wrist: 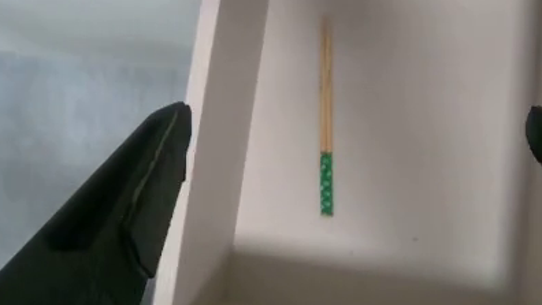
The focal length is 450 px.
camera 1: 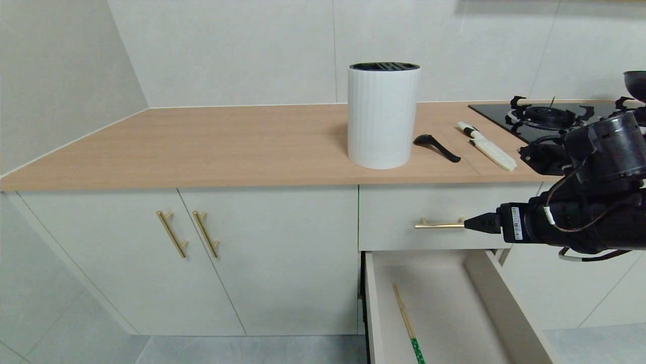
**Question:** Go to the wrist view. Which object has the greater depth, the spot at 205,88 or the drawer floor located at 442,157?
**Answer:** The drawer floor located at 442,157.

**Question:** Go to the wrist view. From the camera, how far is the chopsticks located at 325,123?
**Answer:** Around 50.4 cm.

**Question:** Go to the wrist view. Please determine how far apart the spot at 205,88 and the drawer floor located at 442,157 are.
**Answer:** Around 26.1 cm.

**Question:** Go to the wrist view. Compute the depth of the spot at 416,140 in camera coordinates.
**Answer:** Around 47.8 cm.

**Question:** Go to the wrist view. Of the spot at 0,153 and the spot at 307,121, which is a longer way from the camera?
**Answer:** The spot at 0,153.

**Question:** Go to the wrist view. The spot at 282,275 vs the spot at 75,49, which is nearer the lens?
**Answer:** The spot at 282,275.

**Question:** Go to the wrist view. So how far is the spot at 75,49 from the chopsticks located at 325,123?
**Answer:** Around 57.3 cm.

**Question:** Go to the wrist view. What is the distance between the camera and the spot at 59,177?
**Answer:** Around 103.7 cm.

